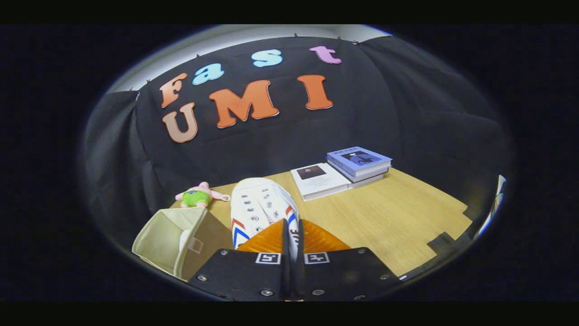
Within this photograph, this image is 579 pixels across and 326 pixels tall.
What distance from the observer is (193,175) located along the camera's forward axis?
2.705ft

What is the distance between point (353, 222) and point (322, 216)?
0.300ft

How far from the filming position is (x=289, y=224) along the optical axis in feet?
0.44

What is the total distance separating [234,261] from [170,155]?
107.2 centimetres

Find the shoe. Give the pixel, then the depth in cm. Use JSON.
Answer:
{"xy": [263, 205], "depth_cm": 15.7}

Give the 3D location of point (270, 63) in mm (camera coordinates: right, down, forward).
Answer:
(-135, -717, 648)

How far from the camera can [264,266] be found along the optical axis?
6.1cm

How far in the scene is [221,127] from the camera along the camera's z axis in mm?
751

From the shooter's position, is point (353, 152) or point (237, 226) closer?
point (237, 226)

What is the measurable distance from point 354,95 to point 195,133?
1028mm

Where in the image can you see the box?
[167, 239]

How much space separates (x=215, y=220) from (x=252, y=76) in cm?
84.1

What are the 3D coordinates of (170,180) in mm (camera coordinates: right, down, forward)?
(-886, 94, 787)

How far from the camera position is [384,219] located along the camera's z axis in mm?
312

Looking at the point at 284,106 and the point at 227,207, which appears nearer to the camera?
the point at 227,207

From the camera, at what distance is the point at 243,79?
2.182ft

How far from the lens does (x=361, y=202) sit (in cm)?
40.9

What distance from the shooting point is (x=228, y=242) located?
11.39 inches

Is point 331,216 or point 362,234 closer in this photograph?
point 362,234
